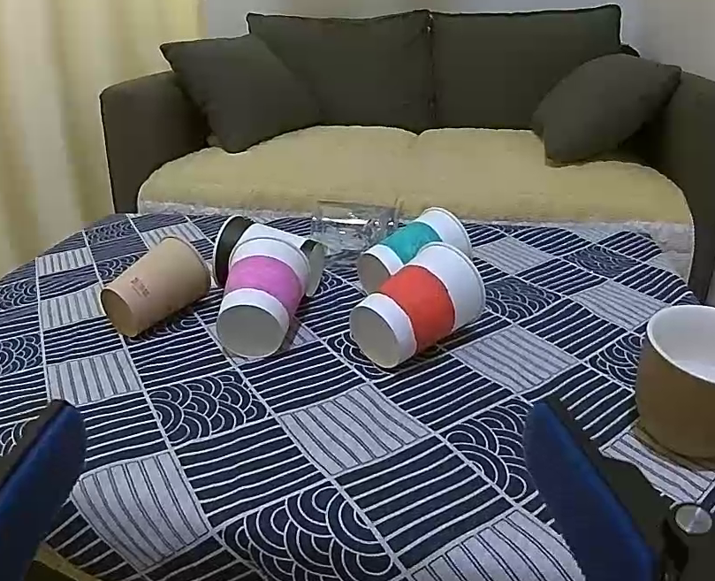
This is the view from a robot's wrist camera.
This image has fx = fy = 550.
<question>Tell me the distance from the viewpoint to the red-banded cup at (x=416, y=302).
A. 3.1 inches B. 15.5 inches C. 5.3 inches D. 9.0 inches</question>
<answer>B</answer>
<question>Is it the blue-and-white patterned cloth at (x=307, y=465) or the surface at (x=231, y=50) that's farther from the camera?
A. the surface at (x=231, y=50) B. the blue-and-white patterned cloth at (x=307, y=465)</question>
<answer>A</answer>
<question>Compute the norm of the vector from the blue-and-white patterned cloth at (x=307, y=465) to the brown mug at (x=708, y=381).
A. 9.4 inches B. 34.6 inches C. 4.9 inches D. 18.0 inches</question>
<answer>A</answer>
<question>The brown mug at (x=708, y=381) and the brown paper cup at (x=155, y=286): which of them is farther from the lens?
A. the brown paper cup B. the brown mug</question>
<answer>A</answer>
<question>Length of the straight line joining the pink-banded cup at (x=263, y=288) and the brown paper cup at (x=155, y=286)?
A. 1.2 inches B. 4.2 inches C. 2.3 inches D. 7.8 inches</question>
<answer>B</answer>
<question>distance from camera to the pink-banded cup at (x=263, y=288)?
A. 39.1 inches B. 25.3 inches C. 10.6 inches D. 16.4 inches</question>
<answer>D</answer>
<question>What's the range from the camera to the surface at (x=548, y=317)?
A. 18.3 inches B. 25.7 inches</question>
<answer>A</answer>
